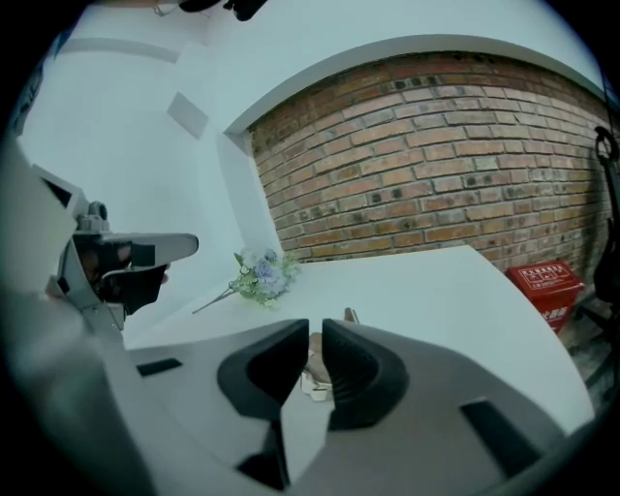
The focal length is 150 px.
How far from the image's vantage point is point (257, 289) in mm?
282

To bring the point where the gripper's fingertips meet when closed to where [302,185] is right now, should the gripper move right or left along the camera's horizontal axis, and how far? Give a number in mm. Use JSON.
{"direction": "left", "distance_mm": 41}

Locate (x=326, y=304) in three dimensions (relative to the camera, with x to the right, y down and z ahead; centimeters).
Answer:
(2.4, 10.3, 25.0)

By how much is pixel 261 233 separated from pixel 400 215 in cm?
61.3

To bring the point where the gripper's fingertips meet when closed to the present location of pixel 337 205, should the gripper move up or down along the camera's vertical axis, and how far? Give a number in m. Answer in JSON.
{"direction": "up", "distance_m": 0.221}

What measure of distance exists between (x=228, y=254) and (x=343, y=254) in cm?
55.0

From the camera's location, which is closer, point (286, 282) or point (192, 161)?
point (286, 282)

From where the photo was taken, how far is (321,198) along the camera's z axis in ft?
1.962

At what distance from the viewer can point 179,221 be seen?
0.480 meters

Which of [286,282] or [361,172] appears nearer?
[286,282]

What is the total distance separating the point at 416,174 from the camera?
423 mm

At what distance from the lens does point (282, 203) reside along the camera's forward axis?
0.688 meters

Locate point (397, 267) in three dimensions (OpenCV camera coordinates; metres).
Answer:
(0.184, 0.046, 0.293)

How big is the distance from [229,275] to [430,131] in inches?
40.79

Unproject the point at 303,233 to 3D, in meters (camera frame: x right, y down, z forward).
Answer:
(-0.048, -0.062, 0.691)

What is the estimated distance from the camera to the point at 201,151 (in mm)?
538

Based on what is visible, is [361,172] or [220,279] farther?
[220,279]

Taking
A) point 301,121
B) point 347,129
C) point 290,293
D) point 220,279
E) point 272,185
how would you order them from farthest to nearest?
point 272,185
point 220,279
point 301,121
point 347,129
point 290,293

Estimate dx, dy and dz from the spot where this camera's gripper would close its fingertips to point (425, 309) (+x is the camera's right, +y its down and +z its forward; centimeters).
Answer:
(16.3, 3.4, 5.8)

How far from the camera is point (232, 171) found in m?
0.575

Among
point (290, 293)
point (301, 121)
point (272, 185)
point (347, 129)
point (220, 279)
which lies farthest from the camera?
point (272, 185)

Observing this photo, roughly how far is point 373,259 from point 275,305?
0.874ft

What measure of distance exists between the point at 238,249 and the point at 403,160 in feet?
2.474

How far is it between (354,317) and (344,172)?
51.5 centimetres

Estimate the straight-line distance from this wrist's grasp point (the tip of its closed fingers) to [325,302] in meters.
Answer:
0.161

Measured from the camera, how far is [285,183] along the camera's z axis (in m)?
0.645

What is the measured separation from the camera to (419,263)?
279 mm
